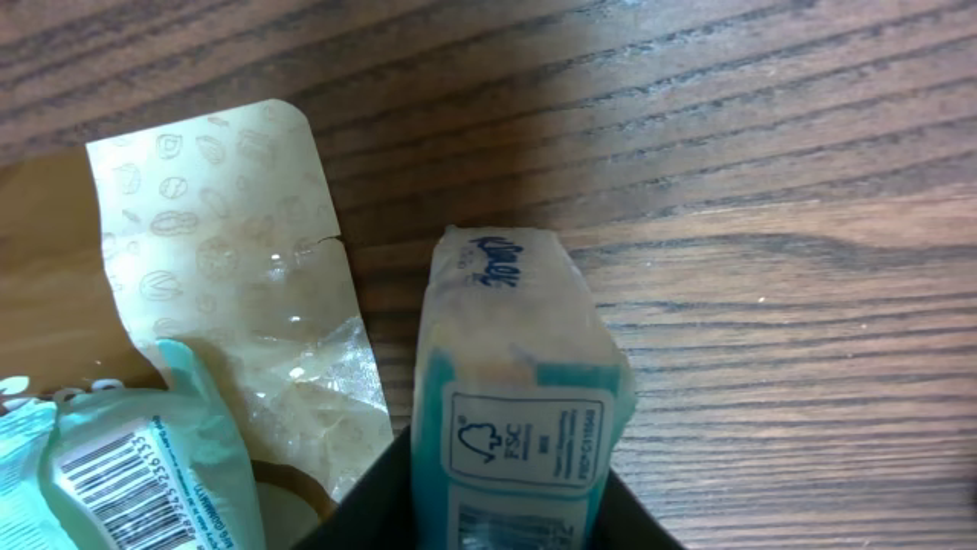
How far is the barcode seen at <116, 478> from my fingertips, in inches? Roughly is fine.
3in
